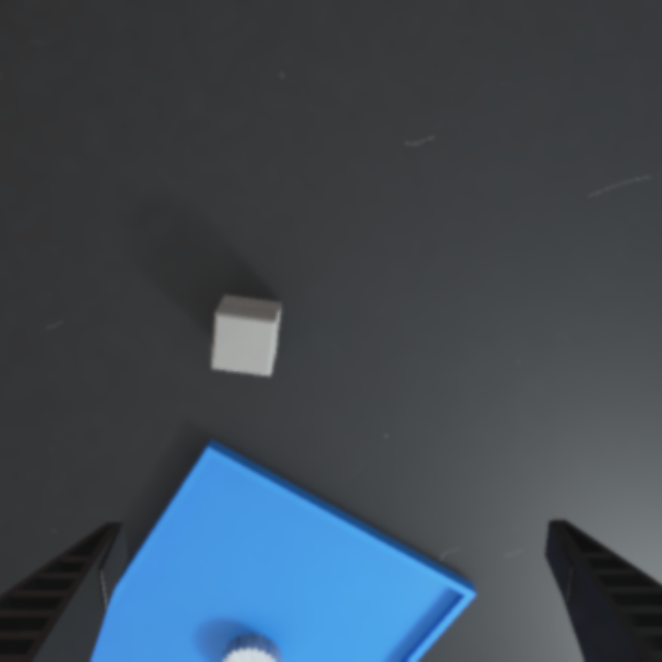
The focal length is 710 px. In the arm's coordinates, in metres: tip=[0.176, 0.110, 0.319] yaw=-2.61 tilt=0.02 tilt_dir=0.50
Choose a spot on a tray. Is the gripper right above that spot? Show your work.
Tray: at (273, 578)
Going straight down, the gripper lands at: (343, 249)
Offset right in the picture ≈ -0.051 m
Offset up in the picture ≈ -0.247 m
Picture right, in the arm's axes = (cos(yaw), sin(yaw)) = (cos(-2.61), sin(-2.61)) = (-0.862, -0.507)
Picture up, in the arm's axes = (-sin(yaw), cos(yaw)) = (0.507, -0.862)
Move = offset right × picture right + offset up × picture up = -0.051 × (-0.862, -0.507) + (-0.247) × (0.507, -0.862) = (-0.081, 0.239) m
Target = tip + move = (0.176, 0.110) + (-0.081, 0.239) = (0.095, 0.349) m
Distance to move = √((-0.081)² + 0.239²) = 0.252 m
Lined up (within 0.02 m)? 0.252 ≥ 0.02, so no
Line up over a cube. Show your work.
Cube: at (245, 335)
Going straight down, the gripper lands at: (343, 249)
Offset right in the picture ≈ -0.058 m
Offset up in the picture ≈ -0.044 m
Picture right, in the arm's axes = (cos(yaw), sin(yaw)) = (cos(-2.61), sin(-2.61)) = (-0.862, -0.507)
Picture up, in the arm's axes = (-sin(yaw), cos(yaw)) = (0.507, -0.862)
Move = offset right × picture right + offset up × picture up = -0.058 × (-0.862, -0.507) + (-0.044) × (0.507, -0.862) = (0.028, 0.067) m
Target = tip + move = (0.176, 0.110) + (0.028, 0.067) = (0.204, 0.177) m
Distance to move = √(0.028² + 0.067²) = 0.073 m
Lined up already (within 0.02 m)? 0.073 ≥ 0.02, so no
